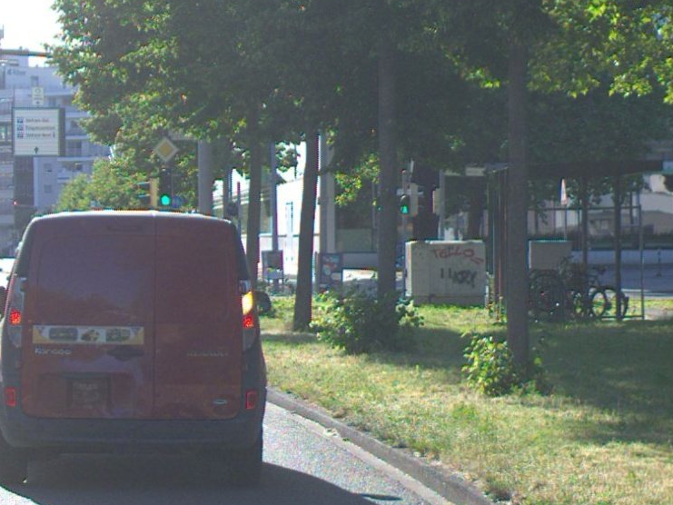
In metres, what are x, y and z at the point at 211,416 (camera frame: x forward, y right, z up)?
(19.21, -0.78, -1.01)

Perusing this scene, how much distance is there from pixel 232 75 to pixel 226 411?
32163 millimetres

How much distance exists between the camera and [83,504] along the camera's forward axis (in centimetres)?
1962

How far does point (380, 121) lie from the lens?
46655 mm

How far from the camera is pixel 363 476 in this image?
74.0 ft

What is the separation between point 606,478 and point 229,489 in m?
3.20

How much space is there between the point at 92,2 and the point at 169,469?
3754cm

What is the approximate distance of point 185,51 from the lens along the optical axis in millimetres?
48554

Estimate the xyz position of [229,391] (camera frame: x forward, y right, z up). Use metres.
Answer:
(19.24, -0.66, -0.85)

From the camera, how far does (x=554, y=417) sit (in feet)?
85.4

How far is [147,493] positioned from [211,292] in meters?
1.88

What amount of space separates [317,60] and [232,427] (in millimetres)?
25975

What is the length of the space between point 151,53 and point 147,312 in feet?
123

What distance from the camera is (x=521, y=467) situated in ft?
66.7

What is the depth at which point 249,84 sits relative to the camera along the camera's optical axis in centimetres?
5113

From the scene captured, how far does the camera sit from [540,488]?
18.7 meters

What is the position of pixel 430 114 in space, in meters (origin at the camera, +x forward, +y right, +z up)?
(47.66, 1.44, 2.09)

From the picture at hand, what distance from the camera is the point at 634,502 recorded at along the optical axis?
17.6 metres
